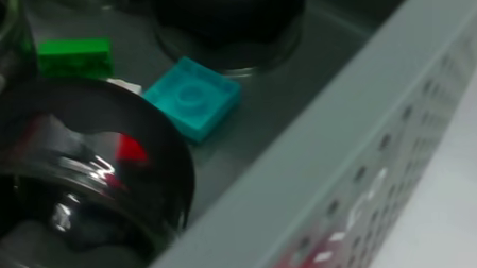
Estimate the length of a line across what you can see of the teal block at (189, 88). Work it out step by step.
Physical size: about 3.3 cm
Endpoints: (170, 70), (221, 119)
Apparent size = sqrt((221 - 170)^2 + (119 - 70)^2) = 71 px
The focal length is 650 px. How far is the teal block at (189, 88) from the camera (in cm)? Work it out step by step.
Depth = focal length * physical size / apparent size = 650 * 3.3 / 71 = 30.2 cm
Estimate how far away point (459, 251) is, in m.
0.253
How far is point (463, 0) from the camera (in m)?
0.104
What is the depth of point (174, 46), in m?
0.303
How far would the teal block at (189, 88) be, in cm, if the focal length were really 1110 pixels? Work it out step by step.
Depth = focal length * physical size / apparent size = 1110 * 3.3 / 71 = 51.6 cm
